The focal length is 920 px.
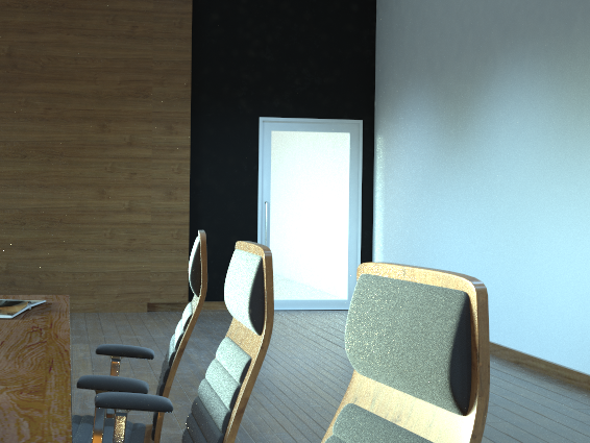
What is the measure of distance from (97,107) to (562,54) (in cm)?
504

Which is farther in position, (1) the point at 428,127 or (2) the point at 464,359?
(1) the point at 428,127

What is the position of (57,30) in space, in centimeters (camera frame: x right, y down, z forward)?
(-253, -204, 966)

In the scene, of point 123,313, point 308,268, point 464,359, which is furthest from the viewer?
point 308,268

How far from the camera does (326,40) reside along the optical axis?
10.5 metres

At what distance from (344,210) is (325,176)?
44 cm

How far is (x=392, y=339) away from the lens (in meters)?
1.54

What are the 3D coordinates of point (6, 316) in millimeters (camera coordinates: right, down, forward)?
(-1016, 336, 3192)

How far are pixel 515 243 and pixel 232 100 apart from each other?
4.02 m

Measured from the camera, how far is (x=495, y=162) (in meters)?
7.72

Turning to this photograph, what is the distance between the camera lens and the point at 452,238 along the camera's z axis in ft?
28.0

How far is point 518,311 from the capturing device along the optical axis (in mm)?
7328

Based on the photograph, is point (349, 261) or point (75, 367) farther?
point (349, 261)

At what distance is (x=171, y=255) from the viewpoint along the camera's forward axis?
10012 mm

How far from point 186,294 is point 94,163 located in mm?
1744

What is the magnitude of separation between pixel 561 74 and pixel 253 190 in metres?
4.34

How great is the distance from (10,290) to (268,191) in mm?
3012

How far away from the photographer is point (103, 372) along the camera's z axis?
21.1ft

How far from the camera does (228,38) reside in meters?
10.2

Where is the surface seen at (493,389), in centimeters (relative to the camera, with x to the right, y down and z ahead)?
(131, 111, 627)

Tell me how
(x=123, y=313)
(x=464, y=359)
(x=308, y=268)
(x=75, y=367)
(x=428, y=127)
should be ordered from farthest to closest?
(x=308, y=268)
(x=123, y=313)
(x=428, y=127)
(x=75, y=367)
(x=464, y=359)

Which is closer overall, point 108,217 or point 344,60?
point 108,217

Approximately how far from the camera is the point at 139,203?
32.5 feet
